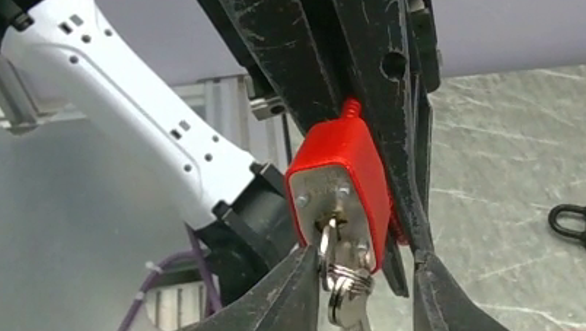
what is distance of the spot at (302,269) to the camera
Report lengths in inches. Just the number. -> 5
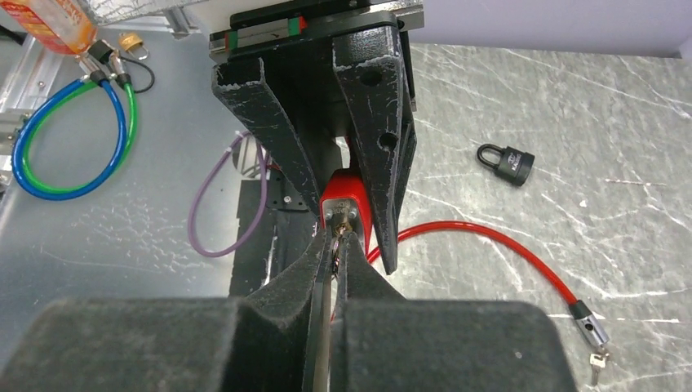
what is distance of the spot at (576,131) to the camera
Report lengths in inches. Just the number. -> 25
